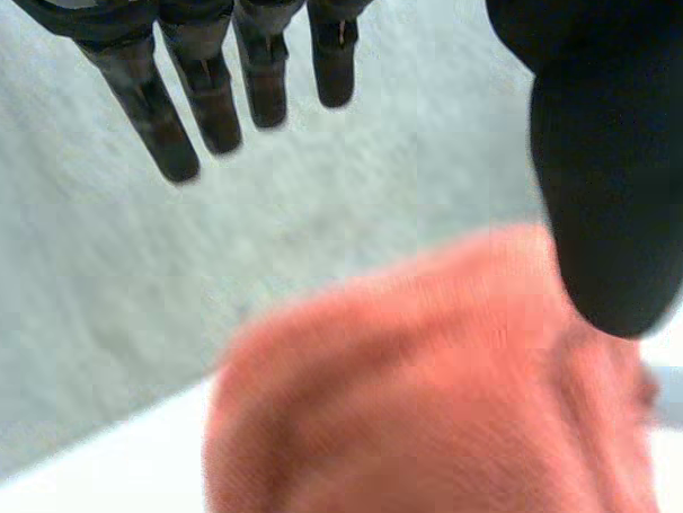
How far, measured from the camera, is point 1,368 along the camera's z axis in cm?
50.8

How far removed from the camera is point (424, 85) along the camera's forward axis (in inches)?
38.80

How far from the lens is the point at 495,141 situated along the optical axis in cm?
112.7

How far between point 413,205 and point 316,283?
0.966ft

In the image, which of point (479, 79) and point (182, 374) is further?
point (479, 79)

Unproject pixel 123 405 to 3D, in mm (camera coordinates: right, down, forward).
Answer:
(-286, 195, 577)

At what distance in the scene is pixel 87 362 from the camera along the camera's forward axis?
0.558m

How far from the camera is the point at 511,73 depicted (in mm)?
1199

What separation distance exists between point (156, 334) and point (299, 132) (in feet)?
1.341

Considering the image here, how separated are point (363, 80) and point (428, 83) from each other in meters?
0.195

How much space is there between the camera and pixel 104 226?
0.584 metres

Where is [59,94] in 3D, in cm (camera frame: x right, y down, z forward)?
(-36.0, -20.7, 56.7)

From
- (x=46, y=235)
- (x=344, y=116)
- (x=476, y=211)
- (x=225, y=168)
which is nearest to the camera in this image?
(x=46, y=235)

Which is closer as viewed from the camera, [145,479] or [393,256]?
[145,479]

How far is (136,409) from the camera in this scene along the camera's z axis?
58.6 cm

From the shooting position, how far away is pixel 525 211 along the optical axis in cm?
118.6

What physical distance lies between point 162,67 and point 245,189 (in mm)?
209
